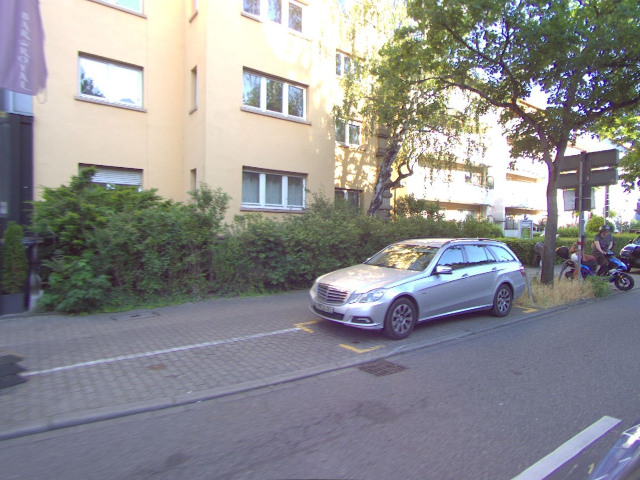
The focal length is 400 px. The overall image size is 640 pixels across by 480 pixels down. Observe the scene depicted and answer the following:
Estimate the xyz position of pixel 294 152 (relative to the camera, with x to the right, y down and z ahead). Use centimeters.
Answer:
(-88, -287, 1342)

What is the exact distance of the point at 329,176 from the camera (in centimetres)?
1439

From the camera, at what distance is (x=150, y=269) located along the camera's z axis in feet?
26.9

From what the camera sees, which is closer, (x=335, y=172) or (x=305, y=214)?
(x=305, y=214)

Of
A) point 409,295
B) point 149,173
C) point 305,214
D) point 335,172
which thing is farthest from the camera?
point 335,172

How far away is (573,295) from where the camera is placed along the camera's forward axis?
969 cm

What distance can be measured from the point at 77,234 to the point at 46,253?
847 millimetres

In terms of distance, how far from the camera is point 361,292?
242 inches

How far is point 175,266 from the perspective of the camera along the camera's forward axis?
8726mm

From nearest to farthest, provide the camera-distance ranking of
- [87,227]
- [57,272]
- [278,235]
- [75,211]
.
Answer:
1. [57,272]
2. [75,211]
3. [87,227]
4. [278,235]

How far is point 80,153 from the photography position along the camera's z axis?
11.3 meters

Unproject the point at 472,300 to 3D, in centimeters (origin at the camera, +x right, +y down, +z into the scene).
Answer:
(274, 104, 717)

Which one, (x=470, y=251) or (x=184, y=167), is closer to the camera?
(x=470, y=251)

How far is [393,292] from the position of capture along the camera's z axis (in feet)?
19.6

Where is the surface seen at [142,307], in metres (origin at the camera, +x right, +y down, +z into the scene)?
(-3.57, 1.30, 7.99)

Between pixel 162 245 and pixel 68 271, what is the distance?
1.82 meters

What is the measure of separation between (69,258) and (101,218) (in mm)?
1018

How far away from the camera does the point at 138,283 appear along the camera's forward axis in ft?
26.9

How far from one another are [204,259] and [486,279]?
20.2ft

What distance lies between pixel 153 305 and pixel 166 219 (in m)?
1.73

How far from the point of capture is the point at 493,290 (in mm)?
7500

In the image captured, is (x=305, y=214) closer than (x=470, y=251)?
No

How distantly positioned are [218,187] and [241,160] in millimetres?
2593
